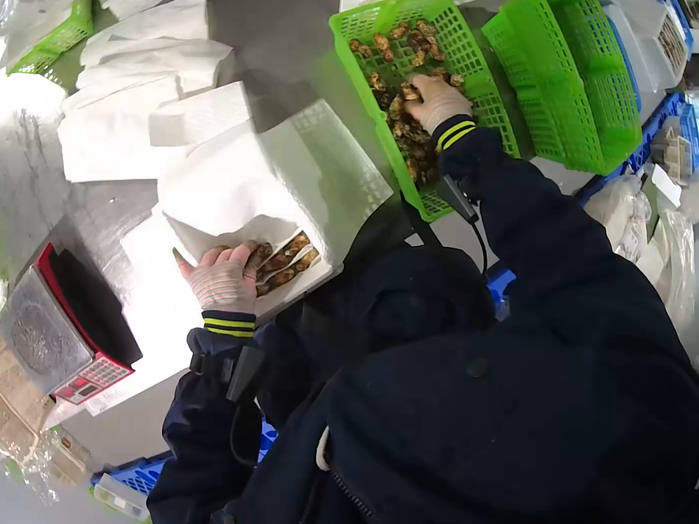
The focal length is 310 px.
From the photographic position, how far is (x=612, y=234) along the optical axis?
116.6 centimetres

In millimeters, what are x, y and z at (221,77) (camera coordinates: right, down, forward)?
(-213, -310, 419)

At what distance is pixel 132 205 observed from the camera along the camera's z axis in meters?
0.439

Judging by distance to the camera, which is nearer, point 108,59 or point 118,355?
point 108,59

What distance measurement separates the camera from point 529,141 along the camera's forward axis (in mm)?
541

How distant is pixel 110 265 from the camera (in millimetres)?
464

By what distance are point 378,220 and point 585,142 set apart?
1.345 feet

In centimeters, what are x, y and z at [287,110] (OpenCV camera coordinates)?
(-9.9, -24.6, 45.4)

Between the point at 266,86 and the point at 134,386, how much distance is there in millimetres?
694

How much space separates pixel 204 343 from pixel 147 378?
0.383 m

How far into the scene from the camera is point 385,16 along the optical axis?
0.374 m

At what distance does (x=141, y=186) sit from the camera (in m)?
0.433

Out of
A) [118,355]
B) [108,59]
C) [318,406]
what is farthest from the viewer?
[118,355]

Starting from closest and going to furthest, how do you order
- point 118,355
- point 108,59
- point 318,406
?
point 318,406 < point 108,59 < point 118,355

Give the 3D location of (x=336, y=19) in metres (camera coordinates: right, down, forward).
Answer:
(-0.013, -0.342, 0.336)

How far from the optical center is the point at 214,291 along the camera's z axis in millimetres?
362

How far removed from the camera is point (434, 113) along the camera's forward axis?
389 millimetres

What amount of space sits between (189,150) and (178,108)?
0.085 meters

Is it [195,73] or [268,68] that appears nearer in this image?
[195,73]

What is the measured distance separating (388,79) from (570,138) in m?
0.348

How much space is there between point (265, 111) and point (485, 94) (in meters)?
0.372

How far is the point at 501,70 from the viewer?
1.621ft
